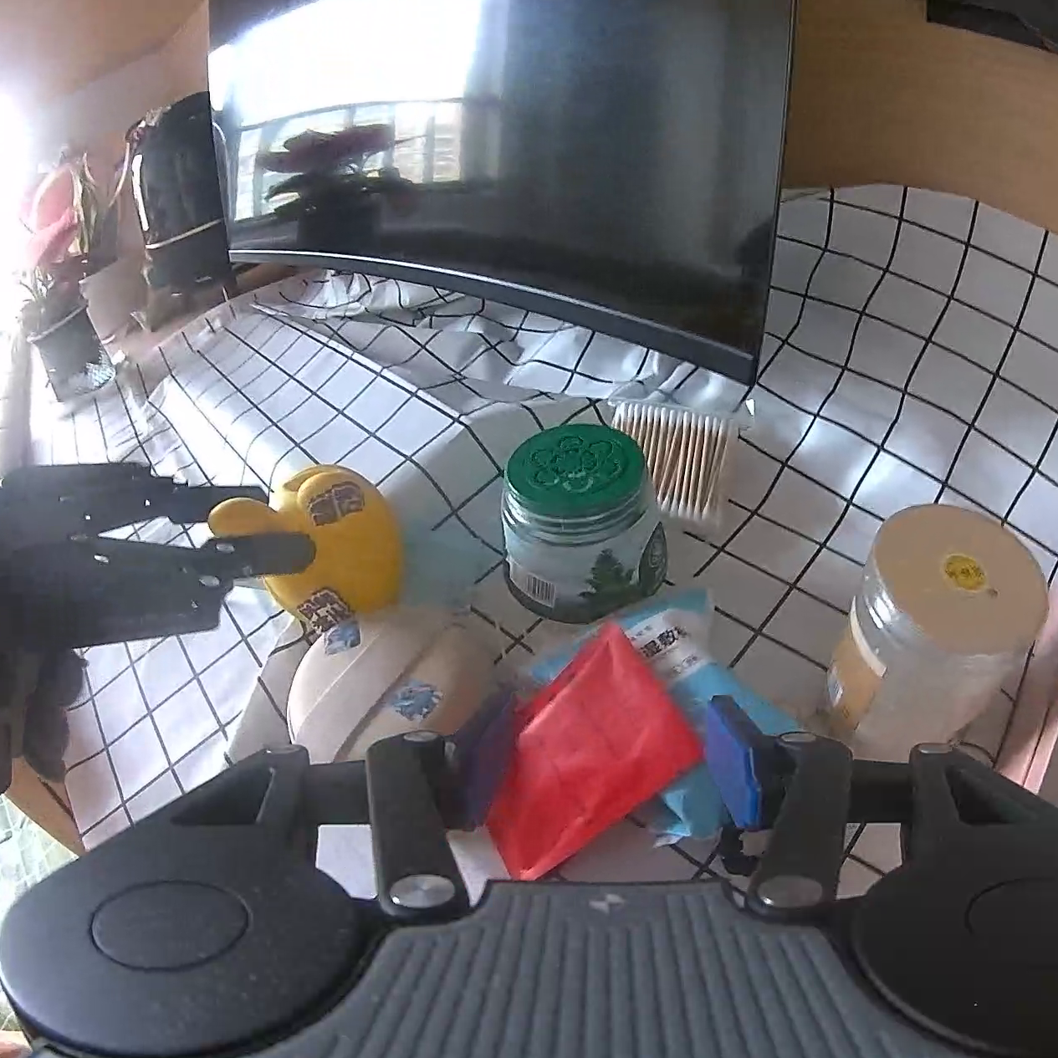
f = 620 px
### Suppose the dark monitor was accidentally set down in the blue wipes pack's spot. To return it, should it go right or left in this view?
Left.

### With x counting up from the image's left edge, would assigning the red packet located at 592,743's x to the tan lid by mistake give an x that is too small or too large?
Too small.

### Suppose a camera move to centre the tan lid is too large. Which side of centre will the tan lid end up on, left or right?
Left.

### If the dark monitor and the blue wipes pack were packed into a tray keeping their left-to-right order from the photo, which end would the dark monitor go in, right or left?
Left.

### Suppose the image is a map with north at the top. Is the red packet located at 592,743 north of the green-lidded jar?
No.

